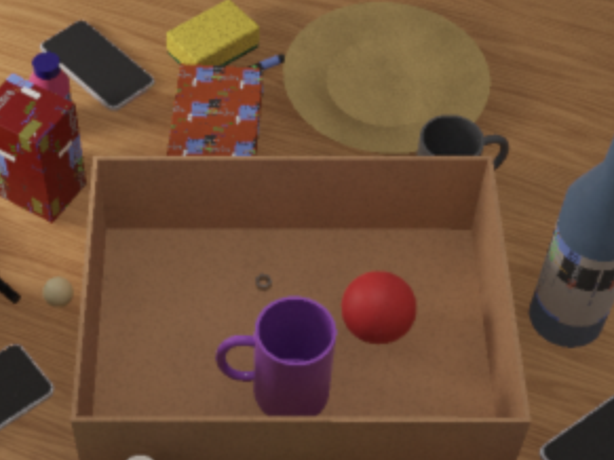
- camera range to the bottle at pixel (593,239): 121 centimetres.
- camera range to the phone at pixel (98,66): 155 centimetres.
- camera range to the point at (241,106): 147 centimetres.
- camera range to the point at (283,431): 117 centimetres.
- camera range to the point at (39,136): 132 centimetres.
